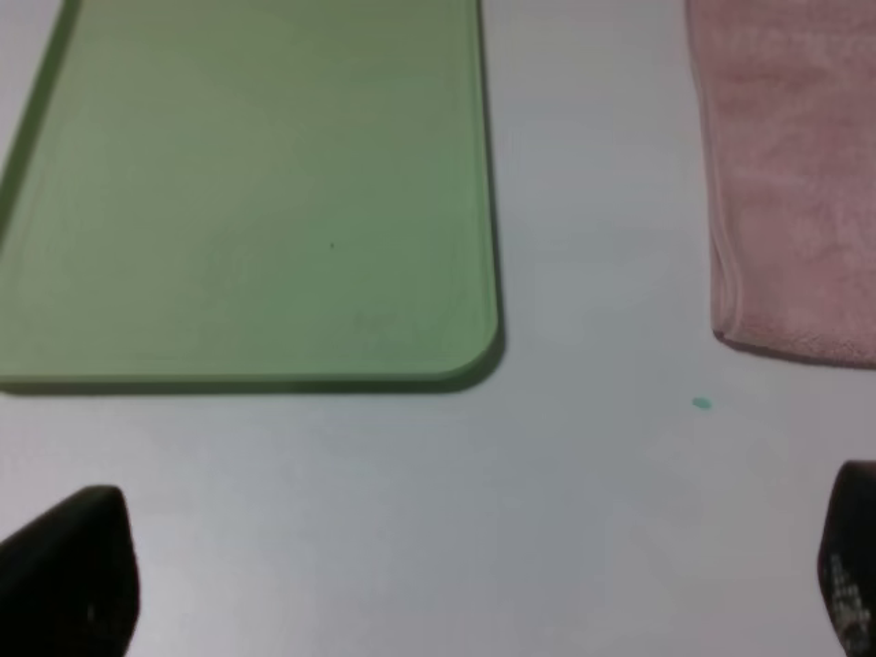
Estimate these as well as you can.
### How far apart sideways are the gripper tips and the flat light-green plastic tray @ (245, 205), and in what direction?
left: 11.1 centimetres

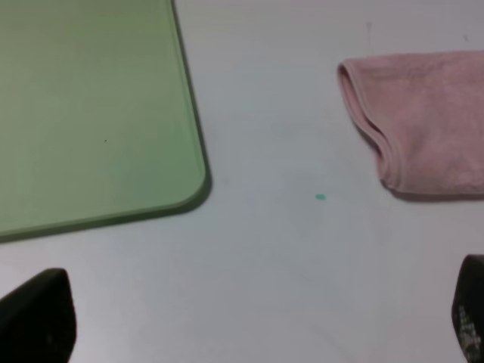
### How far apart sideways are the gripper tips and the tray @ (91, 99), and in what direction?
left: 15.4 centimetres

